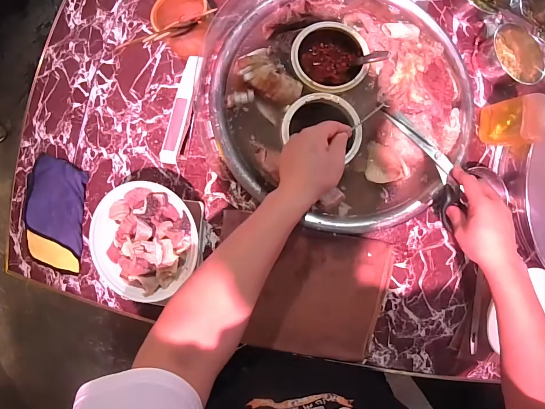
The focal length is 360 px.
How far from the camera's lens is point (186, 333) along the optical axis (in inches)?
13.13

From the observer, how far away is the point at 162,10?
0.464 m

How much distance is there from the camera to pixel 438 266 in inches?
22.35

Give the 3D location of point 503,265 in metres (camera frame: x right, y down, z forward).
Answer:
(0.278, 0.067, 0.361)

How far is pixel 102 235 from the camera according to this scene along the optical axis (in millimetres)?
505

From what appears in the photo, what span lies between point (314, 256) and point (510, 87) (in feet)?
1.623

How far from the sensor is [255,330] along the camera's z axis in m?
0.571

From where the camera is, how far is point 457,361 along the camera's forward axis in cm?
58.2

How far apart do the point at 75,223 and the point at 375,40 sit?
59.9 cm

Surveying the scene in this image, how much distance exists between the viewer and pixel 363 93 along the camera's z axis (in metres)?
0.560

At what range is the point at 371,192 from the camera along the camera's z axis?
0.571 m

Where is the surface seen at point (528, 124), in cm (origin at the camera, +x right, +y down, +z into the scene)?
(36.4, -13.0, 41.2)

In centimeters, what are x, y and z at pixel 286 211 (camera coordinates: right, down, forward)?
(1.6, 0.8, 39.9)

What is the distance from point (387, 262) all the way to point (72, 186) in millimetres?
559

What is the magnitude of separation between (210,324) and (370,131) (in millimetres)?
391

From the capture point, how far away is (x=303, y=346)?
1.894 feet

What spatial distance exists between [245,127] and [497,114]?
16.85 inches
